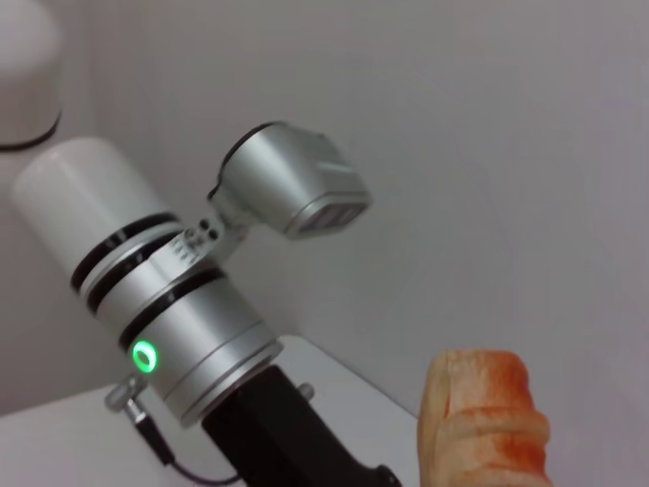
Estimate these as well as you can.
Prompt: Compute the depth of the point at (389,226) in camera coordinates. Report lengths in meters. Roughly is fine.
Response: Around 0.63 m.

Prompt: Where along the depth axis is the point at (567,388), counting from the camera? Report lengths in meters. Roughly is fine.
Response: Around 0.50 m.

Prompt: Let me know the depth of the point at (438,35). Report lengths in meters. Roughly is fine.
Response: Around 0.53 m.

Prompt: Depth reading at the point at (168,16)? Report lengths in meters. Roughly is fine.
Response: Around 0.87 m.

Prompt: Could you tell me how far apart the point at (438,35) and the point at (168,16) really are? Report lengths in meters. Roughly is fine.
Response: Around 0.48 m.

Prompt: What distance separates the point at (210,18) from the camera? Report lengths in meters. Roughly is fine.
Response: Around 0.79 m.

